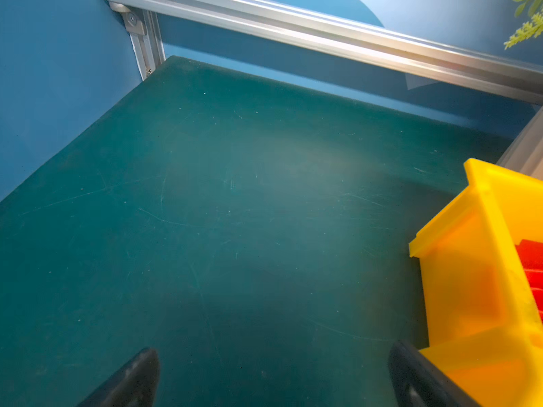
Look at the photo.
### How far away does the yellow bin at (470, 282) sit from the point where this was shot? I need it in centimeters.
13.8 cm

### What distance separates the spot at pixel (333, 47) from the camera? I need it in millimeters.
302 mm

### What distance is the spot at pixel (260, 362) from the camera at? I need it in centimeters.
14.0 cm

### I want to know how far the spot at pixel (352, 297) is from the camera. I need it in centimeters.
17.5 cm

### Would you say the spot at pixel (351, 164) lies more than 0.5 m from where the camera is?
Nope

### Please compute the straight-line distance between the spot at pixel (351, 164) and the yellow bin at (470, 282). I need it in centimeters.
16.5 cm

